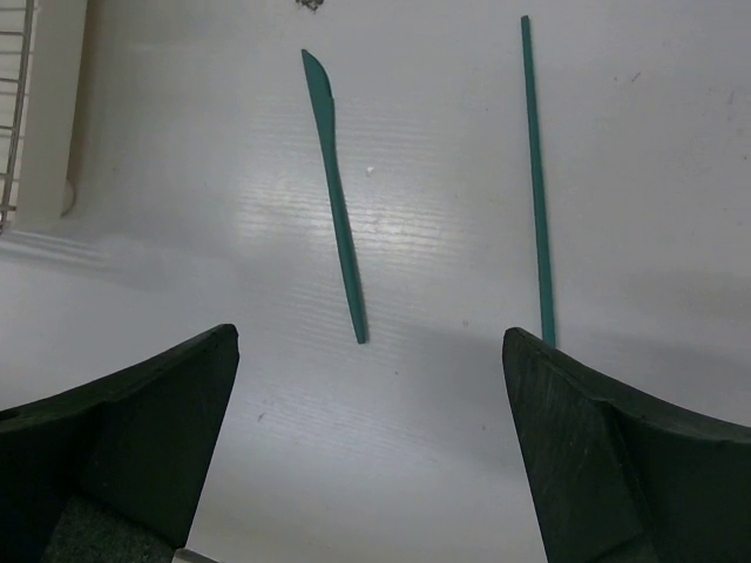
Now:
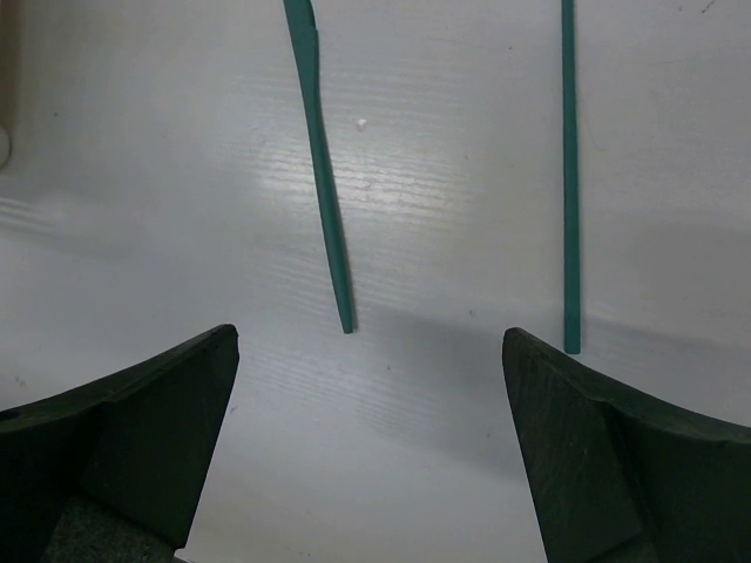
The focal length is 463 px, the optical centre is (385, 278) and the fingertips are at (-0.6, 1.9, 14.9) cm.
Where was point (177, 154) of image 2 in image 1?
[216, 198]
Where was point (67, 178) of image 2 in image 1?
[120, 221]
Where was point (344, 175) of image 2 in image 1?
[356, 212]
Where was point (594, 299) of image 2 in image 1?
[565, 310]
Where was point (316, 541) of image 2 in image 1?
[333, 537]
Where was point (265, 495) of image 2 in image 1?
[287, 495]
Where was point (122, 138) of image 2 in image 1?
[169, 187]
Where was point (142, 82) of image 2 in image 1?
[187, 142]
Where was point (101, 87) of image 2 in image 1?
[152, 146]
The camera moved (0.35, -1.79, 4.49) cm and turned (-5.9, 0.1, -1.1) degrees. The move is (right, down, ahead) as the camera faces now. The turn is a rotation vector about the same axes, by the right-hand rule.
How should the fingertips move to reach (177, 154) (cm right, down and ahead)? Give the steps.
Match in image 1: (216, 198)
Lens distortion: small
Corrected for the turn = (216, 198) rotated by (5.9, -0.1, 1.1) degrees = (213, 144)
Parallax in x = 213 - 177 = 36 px
Pixels from centre = 213 - 385 = -172 px
Depth = (focal length · move right - pixels from centre · move ahead) / parallax = (463 · 0.35 - (-172) · 4.49) / 36 = (162.05 - (-772.28)) / 36 = 934.33 / 36 = 26.0 cm
Right of the camera ≈ -11.8 cm
Down from the camera ≈ -7.0 cm
Offset = (right, down, depth) - fingertips = (-11.8, -7.0, 26.0) - (-0.6, 1.9, 14.9) = (-11.2, -8.9, 11.1) cm
Would the fingertips close on that exact spot? no
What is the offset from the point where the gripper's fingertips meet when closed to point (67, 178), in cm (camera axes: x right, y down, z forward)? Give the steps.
Match in image 1: (120, 221)
Lens distortion: small
Corrected for the turn = (120, 221) rotated by (5.9, -0.1, 1.1) degrees = (116, 166)
Parallax in x = 116 - 67 = 49 px
Pixels from centre = 116 - 385 = -269 px
Depth = (focal length · move right - pixels from centre · move ahead) / parallax = (463 · 0.35 - (-269) · 4.49) / 49 = (162.05 - (-1207.81)) / 49 = 1369.86 / 49 = 28.0 cm
Right of the camera ≈ -19.6 cm
Down from the camera ≈ -6.1 cm
Offset = (right, down, depth) - fingertips = (-19.6, -6.1, 28.0) - (-0.6, 1.9, 14.9) = (-19.0, -8.0, 13.1) cm
Would the fingertips close on that exact spot? no
